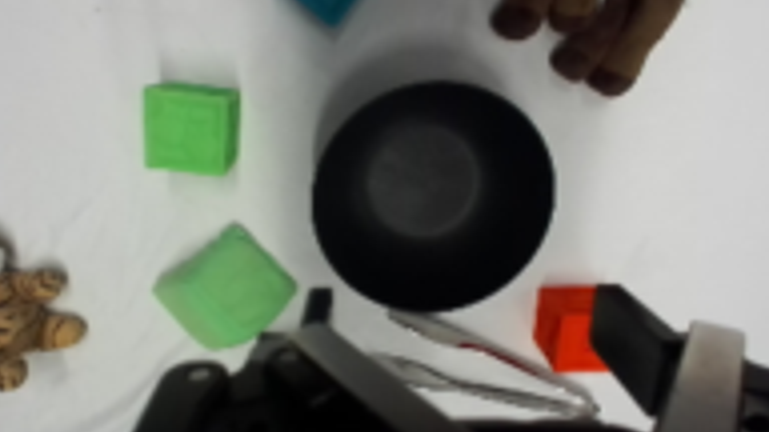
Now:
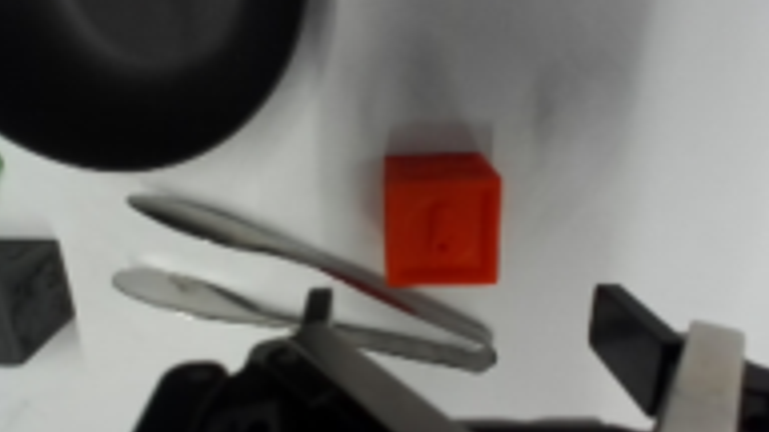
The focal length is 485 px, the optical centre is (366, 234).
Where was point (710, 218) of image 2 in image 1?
[723, 325]
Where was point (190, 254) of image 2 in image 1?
[405, 343]
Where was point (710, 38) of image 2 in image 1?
[728, 230]
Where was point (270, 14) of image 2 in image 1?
[494, 218]
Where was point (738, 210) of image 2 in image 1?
[739, 321]
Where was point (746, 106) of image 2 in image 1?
[745, 265]
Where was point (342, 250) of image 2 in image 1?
[503, 342]
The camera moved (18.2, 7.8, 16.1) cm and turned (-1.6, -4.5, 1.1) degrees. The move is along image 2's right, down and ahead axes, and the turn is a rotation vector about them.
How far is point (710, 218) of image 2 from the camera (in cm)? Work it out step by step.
Same point in image 1: (723, 325)
Lens distortion: small
Corrected for the turn = (723, 325) rotated by (1.6, 4.5, -1.1) degrees = (785, 309)
Parallax in y = 309 − 218 = 91 px
Pixels from centre = 309 − 234 = 75 px
Depth = (focal length × move down − pixels from centre × move ahead) / parallax = (485 × 7.8 − 75 × 16.1) / 91 = (3783 − 1207.5) / 91 = 2575.5 / 91 = 28.3 cm
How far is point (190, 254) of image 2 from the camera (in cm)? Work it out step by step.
Same point in image 1: (405, 343)
Lens distortion: small
Corrected for the turn = (405, 343) rotated by (1.6, 4.5, -1.1) degrees = (445, 329)
Parallax in x = 445 − 190 = 255 px
Pixels from centre = 445 − 366 = 79 px
Depth = (focal length × move right − pixels from centre × move ahead) / parallax = (485 × 18.2 − 79 × 16.1) / 255 = (8827 − 1271.9) / 255 = 7555.1 / 255 = 29.6 cm
